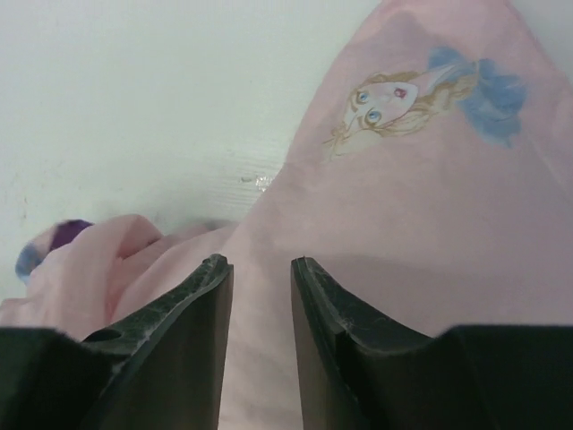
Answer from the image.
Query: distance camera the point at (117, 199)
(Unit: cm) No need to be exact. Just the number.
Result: 41
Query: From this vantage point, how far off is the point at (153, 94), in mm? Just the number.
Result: 397
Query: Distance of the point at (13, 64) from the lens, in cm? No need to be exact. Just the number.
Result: 45
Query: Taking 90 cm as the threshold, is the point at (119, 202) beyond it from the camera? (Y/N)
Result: N
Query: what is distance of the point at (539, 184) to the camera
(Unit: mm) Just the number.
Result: 274
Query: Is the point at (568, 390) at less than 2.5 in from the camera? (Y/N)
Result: Y
